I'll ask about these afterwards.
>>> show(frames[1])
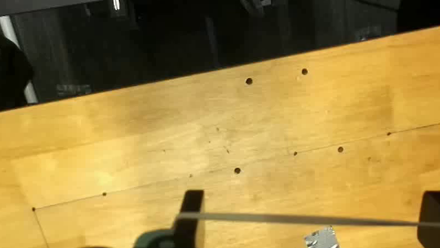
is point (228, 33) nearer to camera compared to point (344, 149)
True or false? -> false
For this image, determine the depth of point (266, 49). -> Roughly 1462 mm.
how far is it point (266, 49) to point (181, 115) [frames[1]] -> My estimate is 946 mm.
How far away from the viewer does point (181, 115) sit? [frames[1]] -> It's roughly 578 mm from the lens.
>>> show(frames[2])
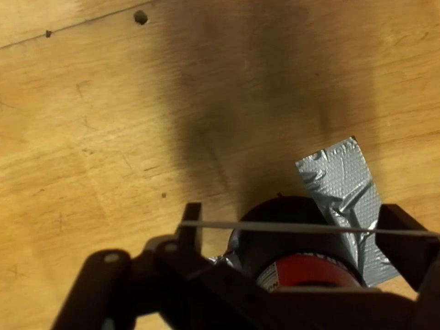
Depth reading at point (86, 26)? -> Roughly 237 mm from the viewpoint.
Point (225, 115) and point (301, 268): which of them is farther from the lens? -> Point (225, 115) is further away.
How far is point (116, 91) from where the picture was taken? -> Depth: 247 mm.
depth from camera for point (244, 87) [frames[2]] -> Around 241 mm.
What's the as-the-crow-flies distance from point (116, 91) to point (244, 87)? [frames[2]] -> approx 93 mm
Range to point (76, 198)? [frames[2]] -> Roughly 272 mm from the viewpoint.
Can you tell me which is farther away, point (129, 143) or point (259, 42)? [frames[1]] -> Point (259, 42) sits farther back.
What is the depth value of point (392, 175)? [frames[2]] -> Somewhere near 251 mm.
